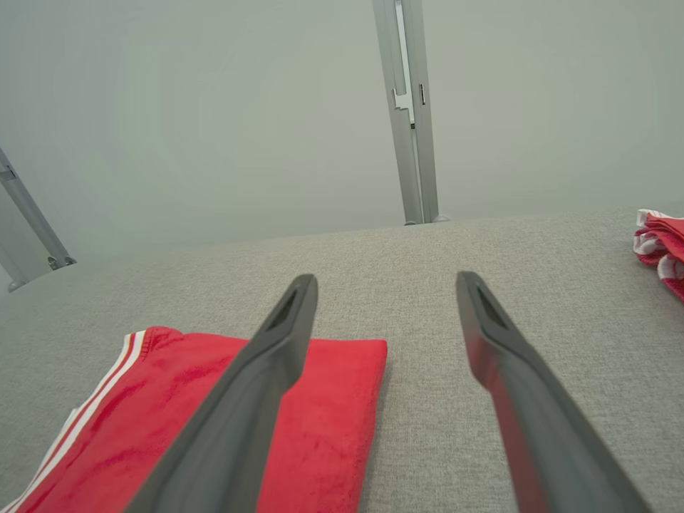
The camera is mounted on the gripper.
Q: What's the 3D distance the garment seen at (160, 406) to the spot at (159, 216) (centimetres)?
A: 76.4 cm.
Q: What is the distance between the spot at (144, 129) and the spot at (581, 481), measured point to point (centimetres)?
A: 91.6 cm.
Q: Camera-to-garment seen at (160, 406) range (centimetres)?
A: 23.6 cm.
Q: Find the distance between the spot at (442, 149) and the camera. Report lengths in centimetres.
A: 67.3 cm.
Q: Say which is nearer to the lens: the spot at (144, 129) or the spot at (581, 481).
A: The spot at (581, 481).
Q: Camera distance of the spot at (159, 216) (centimetres)?
A: 89.8 cm.
Q: how about the spot at (677, 316), is it farther than 55 cm from the camera
Write 1 for yes and 0 for no.
A: 0
Q: Distance from the spot at (442, 149) to the spot at (346, 118) (centimetres)?
A: 19.7 cm.
